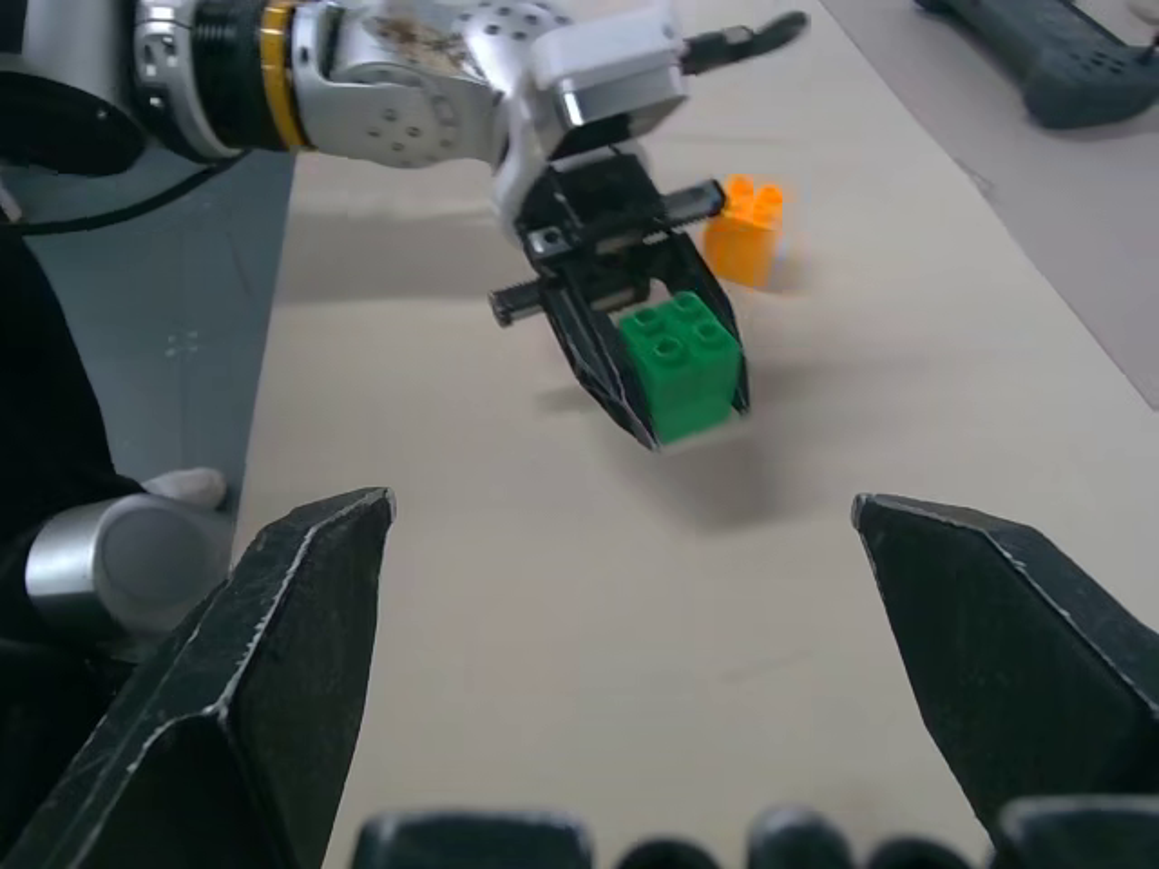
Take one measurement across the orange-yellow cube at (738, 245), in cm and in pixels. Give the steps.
Physical size ~ 4.3 cm
Endpoints: (729, 279), (756, 187)
Apparent size = sqrt((756 - 729)**2 + (279 - 187)**2) = 96 px
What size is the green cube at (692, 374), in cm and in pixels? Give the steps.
Physical size ~ 4.7 cm
Endpoints: (667, 303), (710, 426)
Apparent size = sqrt((710 - 667)**2 + (426 - 303)**2) = 130 px
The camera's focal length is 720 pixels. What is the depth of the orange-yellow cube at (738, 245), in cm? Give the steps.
Distance = focal length * physical size / apparent size = 720 * 4.3 / 96 = 32.2 cm
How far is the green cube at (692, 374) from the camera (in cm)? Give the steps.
Distance = focal length * physical size / apparent size = 720 * 4.7 / 130 = 26.0 cm
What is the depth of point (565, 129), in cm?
23.3
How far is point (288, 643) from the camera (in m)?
0.066
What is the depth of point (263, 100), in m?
0.297
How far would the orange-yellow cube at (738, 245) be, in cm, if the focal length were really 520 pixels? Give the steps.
Distance = focal length * physical size / apparent size = 520 * 4.3 / 96 = 23.3 cm
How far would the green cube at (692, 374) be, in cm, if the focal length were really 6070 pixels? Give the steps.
Distance = focal length * physical size / apparent size = 6070 * 4.7 / 130 = 219.5 cm
